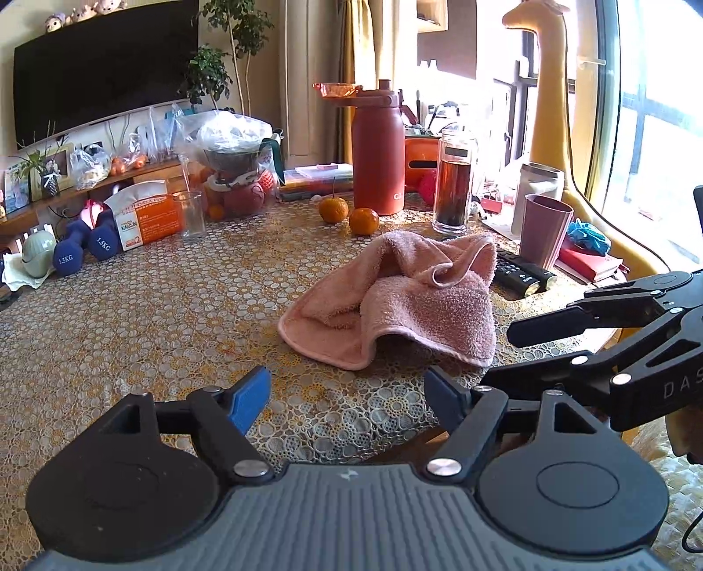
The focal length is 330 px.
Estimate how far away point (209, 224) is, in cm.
58.5
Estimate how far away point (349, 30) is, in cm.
126.7
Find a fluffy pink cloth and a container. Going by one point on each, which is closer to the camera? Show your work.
Fluffy pink cloth: at (413, 286), depth ~ 26.9 cm
Container: at (457, 157), depth ~ 45.5 cm
Depths: 26.9 < 45.5
Closer: fluffy pink cloth
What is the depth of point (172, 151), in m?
1.47
